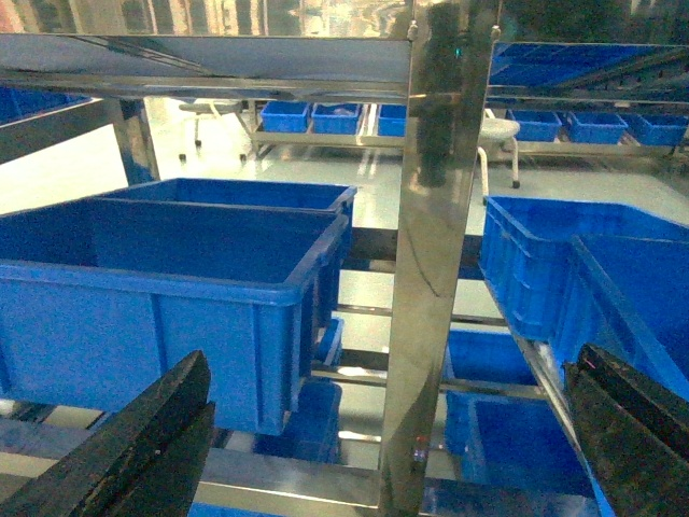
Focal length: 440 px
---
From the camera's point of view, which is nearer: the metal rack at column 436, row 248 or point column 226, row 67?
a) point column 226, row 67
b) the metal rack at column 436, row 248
b)
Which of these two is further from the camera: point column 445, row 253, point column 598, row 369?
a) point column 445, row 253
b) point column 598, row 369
a)
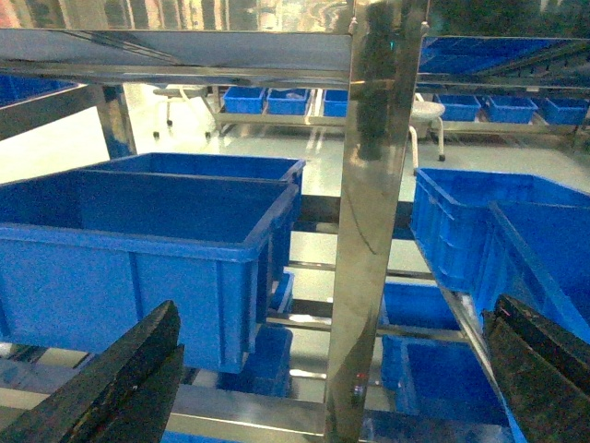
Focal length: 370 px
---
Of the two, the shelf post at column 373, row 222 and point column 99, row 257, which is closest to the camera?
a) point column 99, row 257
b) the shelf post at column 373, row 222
b)
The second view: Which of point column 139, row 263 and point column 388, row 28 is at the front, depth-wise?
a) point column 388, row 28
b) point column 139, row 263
a)
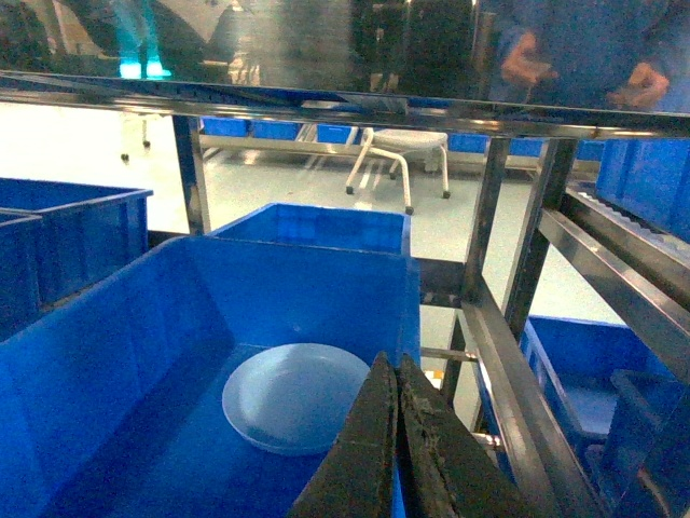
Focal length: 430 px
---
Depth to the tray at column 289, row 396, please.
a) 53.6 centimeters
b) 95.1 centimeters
a)
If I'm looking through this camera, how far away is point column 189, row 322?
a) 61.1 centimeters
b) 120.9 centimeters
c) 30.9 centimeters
a)
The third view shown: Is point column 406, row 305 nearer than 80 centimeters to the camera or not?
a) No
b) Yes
b)
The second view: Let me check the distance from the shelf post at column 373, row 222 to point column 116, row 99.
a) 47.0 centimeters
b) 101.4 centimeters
b)
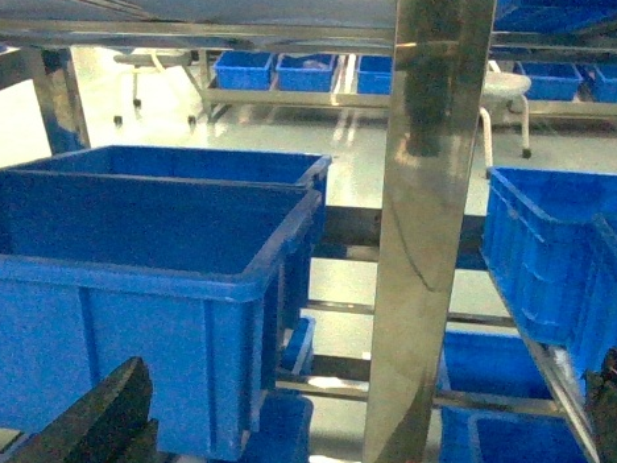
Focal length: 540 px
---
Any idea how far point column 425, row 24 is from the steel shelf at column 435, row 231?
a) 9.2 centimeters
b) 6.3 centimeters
a)
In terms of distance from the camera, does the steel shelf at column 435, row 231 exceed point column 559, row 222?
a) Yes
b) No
b)
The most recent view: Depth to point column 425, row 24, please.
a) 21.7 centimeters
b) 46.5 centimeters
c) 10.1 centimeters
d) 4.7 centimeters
a)
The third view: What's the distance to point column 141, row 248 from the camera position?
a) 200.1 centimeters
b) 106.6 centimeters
b)
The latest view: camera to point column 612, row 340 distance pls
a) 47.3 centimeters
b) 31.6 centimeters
a)
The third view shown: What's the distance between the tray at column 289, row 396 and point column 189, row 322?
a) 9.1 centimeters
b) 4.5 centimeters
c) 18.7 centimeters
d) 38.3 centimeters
c)
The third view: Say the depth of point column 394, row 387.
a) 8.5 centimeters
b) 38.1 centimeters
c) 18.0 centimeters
a)
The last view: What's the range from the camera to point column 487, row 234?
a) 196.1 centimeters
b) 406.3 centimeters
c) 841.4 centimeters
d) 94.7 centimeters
d)
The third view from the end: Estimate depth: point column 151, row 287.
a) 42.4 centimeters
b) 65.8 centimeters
a)
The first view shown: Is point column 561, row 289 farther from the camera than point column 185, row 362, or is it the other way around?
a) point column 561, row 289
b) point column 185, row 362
a)
